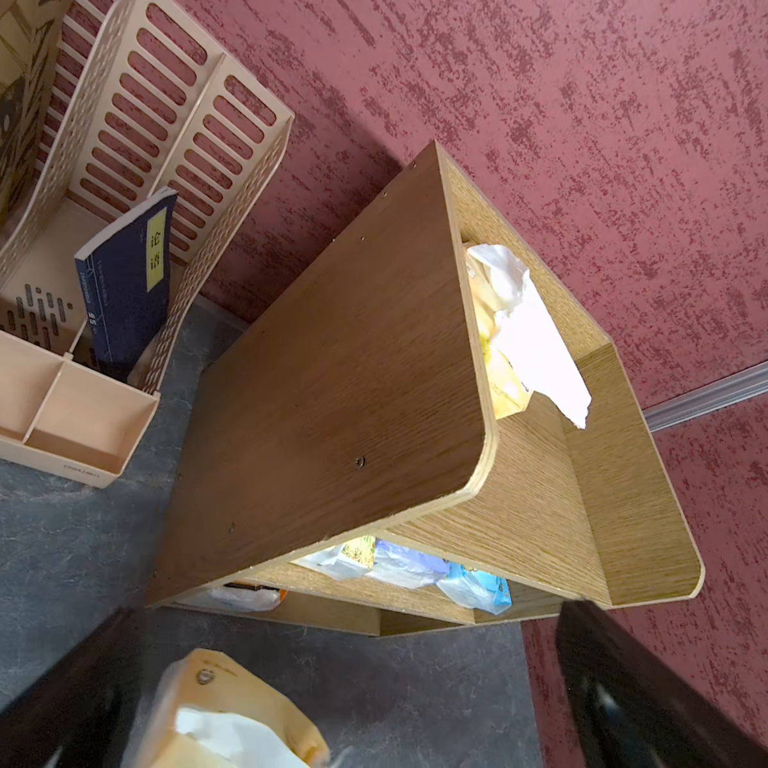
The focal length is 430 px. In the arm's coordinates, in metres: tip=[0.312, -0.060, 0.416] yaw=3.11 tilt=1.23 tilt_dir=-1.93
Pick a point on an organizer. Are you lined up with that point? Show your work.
Organizer: pixel (348, 438)
Where the gripper would land if lowered straight down: (4, 691)
Offset right in the image: about 0.085 m
Offset up in the image: about 0.116 m
Image right, in the arm's axes = (cos(yaw), sin(yaw)) = (cos(3.11), sin(3.11)) = (-1.000, 0.032)
Image up, in the arm's axes = (-sin(yaw), cos(yaw)) = (-0.032, -1.000)
Move = offset right * image right + offset up * image up = 0.085 * (-1.000, 0.032) + 0.116 * (-0.032, -1.000) = (-0.089, -0.113) m
Target = tip + move = (0.312, -0.060) + (-0.089, -0.113) = (0.223, -0.173) m
Length of the move = sqrt((-0.089)^2 + (-0.113)^2) = 0.144 m
Lined up (within 0.02 m)? 0.144 >= 0.02, so no
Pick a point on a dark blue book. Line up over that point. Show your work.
Dark blue book: pixel (122, 260)
Where the gripper would land if lowered straight down: (4, 691)
Offset right in the image: about -0.054 m, after correcting for the viewing angle (in raw pixels, the point is right of the landing spot)
Offset up in the image: about 0.304 m
Image right, in the arm's axes = (cos(yaw), sin(yaw)) = (cos(3.11), sin(3.11)) = (-1.000, 0.032)
Image up, in the arm's axes = (-sin(yaw), cos(yaw)) = (-0.032, -1.000)
Move = offset right * image right + offset up * image up = -0.054 * (-1.000, 0.032) + 0.304 * (-0.032, -1.000) = (0.044, -0.306) m
Target = tip + move = (0.312, -0.060) + (0.044, -0.306) = (0.356, -0.366) m
Length of the move = sqrt(0.044^2 + (-0.306)^2) = 0.309 m
Already lined up (within 0.02 m)? 0.309 >= 0.02, so no
